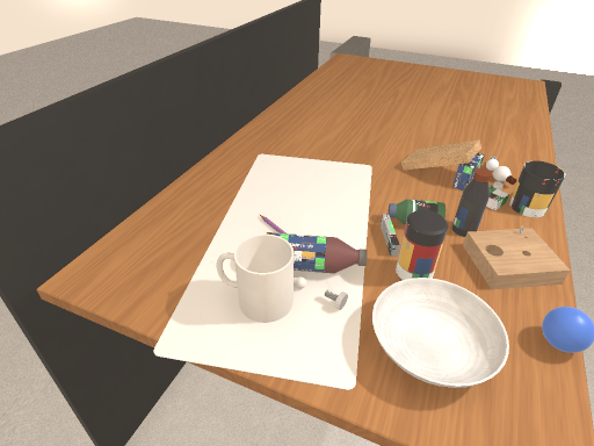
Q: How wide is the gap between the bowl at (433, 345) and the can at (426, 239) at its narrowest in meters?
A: 0.024
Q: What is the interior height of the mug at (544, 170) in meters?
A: 0.094
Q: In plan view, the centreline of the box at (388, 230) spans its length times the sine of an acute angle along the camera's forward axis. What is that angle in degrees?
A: 88
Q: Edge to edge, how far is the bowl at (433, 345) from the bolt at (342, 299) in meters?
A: 0.054
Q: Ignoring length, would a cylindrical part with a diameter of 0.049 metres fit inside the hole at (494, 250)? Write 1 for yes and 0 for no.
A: 0
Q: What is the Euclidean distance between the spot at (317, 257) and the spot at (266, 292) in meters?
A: 0.130
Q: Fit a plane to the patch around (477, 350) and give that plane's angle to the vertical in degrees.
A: 57
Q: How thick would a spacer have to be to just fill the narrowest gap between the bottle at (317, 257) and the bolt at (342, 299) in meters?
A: 0.039
